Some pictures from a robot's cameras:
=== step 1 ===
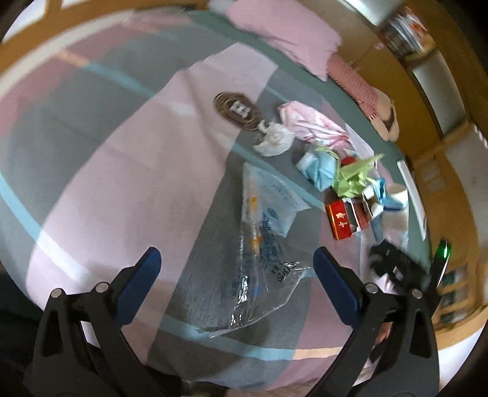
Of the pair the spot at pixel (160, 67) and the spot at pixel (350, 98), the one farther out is the spot at pixel (350, 98).
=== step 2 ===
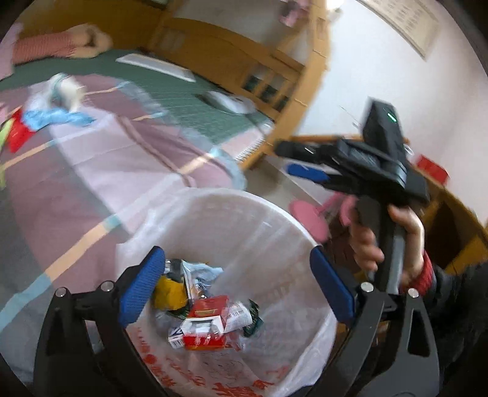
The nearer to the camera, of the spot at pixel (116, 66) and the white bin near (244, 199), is the white bin near (244, 199).
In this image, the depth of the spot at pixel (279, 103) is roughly 1.13 meters.
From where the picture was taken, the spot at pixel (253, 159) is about 0.68 meters away.
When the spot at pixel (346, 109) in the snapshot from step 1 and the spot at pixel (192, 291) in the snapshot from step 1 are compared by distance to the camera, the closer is the spot at pixel (192, 291) in the snapshot from step 1.
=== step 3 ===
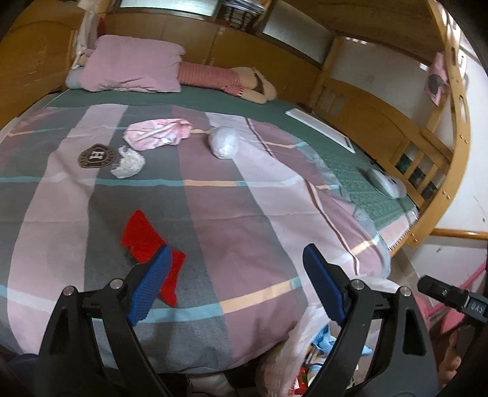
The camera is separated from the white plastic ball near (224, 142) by 0.38 meters.
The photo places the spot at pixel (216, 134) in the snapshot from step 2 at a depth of 0.56 meters.
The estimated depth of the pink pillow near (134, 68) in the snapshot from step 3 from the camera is 0.59 meters.
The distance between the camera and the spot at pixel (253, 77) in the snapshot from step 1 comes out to 0.33 meters.
